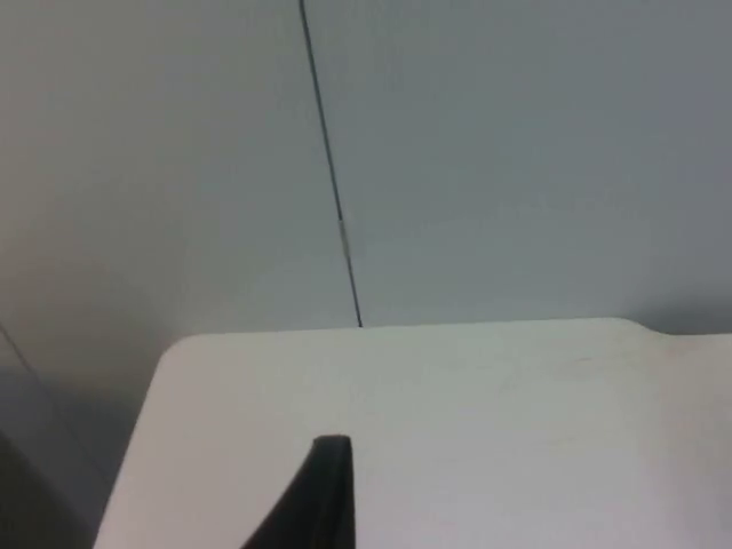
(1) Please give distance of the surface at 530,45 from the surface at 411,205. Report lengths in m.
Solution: approximately 0.176 m
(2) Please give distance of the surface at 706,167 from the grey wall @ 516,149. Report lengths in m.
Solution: approximately 0.168 m
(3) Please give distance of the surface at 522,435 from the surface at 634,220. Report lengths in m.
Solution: approximately 0.225 m
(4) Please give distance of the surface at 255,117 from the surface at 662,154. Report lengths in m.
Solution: approximately 0.349 m
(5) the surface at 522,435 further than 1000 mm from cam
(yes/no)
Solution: no
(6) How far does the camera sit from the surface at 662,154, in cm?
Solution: approximately 60.8 cm
